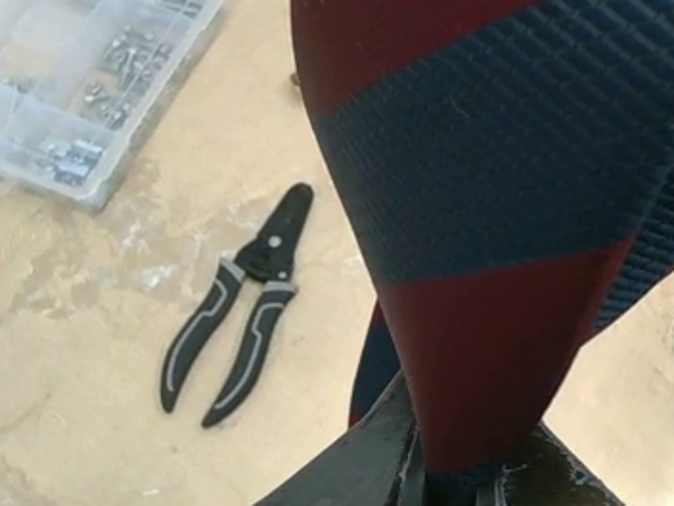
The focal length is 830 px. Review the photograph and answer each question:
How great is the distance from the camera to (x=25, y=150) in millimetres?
584

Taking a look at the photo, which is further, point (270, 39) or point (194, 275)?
point (270, 39)

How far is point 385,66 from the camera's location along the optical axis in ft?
0.265

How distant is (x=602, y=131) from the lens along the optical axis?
0.066 m

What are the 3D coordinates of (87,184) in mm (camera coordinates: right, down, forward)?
(-157, -45, 576)

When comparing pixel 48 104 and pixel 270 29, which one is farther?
pixel 270 29

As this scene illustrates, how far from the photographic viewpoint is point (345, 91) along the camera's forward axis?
0.086 metres

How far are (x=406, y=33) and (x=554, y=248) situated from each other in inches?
0.97

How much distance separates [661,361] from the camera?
0.561m

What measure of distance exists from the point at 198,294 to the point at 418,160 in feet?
1.675

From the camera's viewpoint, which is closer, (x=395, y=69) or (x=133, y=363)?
(x=395, y=69)

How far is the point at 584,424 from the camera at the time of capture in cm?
54.6

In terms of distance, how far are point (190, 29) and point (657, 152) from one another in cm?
59.6

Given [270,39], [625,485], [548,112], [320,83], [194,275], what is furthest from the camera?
[270,39]

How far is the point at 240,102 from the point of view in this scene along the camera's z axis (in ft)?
2.092

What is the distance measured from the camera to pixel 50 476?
1.764 feet

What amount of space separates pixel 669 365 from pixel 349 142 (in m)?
0.535

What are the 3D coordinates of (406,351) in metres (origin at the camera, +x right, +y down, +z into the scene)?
(0.008, 0.011, 0.090)

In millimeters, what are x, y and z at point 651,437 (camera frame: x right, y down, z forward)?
(215, 127, 540)

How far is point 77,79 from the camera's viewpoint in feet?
1.996

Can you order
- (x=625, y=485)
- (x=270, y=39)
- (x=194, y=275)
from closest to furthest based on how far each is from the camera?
1. (x=625, y=485)
2. (x=194, y=275)
3. (x=270, y=39)

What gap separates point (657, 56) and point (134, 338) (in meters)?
0.535

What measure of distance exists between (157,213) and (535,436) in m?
0.528
